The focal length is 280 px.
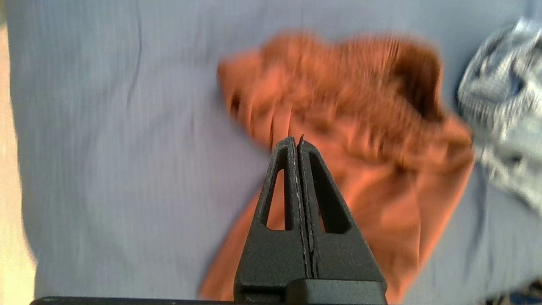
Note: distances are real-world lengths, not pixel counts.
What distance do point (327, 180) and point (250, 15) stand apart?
0.931ft

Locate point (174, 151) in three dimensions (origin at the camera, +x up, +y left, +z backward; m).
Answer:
(0.006, 0.091, -0.258)

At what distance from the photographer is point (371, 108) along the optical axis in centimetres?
26.1

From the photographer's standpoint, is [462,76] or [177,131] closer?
[177,131]

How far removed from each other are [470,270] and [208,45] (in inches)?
19.56

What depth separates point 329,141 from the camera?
0.26m

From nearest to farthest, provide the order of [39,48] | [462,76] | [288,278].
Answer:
[288,278] < [39,48] < [462,76]

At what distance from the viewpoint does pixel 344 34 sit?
361 millimetres

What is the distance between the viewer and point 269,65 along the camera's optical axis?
234mm

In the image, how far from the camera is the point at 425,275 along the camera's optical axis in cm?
39.4

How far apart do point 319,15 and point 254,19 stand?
0.307ft

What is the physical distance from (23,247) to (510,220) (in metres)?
0.65

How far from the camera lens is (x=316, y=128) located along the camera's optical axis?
0.857 feet

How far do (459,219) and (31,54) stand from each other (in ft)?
1.84

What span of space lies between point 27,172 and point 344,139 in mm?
283

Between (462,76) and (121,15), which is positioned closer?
(121,15)

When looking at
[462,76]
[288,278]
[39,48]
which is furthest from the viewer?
[462,76]

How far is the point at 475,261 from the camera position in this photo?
0.43 m

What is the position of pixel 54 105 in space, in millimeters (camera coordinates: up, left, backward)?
(46, 188, -237)

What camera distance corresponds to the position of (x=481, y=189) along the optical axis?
0.43 meters

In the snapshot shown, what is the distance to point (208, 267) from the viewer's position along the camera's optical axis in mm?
265

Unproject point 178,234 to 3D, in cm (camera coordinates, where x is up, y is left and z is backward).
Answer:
(-7.2, 8.7, -25.6)

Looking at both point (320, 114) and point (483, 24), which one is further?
point (483, 24)
